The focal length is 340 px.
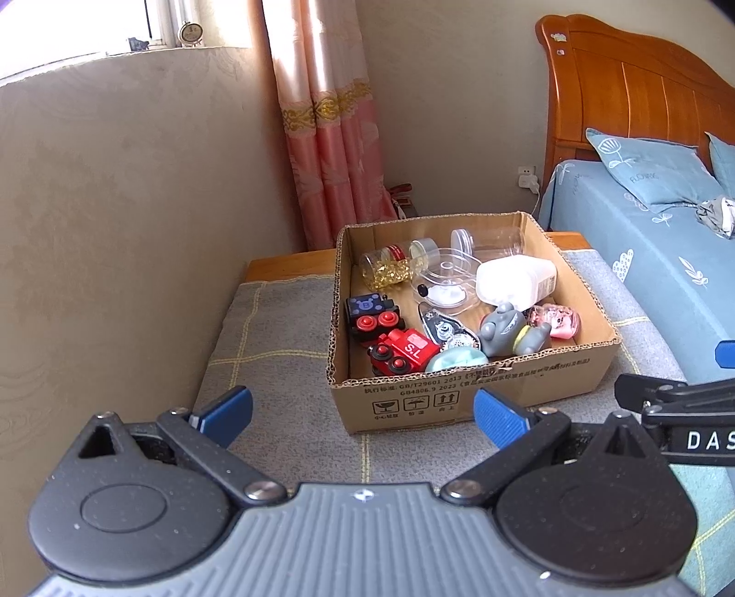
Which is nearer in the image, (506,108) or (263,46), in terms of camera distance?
(263,46)

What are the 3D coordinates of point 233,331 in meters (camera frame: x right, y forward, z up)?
(-0.163, 0.407, -0.029)

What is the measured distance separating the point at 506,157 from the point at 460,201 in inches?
11.57

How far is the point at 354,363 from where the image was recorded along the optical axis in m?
0.330

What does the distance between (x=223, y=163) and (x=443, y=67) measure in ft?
3.475

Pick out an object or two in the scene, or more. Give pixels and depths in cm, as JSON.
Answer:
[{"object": "red toy train", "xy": [404, 352], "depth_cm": 30.0}, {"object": "dark toy car", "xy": [370, 312], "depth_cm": 33.6}, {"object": "pink curtain", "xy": [336, 138], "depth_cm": 65.1}, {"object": "cardboard box", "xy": [460, 395], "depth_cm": 25.6}, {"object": "beige wall", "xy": [115, 230], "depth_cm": 23.8}]

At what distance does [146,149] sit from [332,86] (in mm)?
447

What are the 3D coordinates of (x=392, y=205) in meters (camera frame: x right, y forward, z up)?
(0.104, 1.173, 0.362)

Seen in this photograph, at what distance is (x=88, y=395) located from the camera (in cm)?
19.4

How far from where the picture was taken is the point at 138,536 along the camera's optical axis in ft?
0.126

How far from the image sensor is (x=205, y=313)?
39.7 cm

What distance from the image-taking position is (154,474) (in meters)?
0.056

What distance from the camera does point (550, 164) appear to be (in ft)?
3.725

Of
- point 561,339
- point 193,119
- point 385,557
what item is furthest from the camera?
point 193,119

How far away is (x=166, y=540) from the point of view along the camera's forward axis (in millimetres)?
40

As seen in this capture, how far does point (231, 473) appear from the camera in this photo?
0.212 ft

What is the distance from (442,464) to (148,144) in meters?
0.416

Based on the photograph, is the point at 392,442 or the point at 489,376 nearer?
the point at 489,376
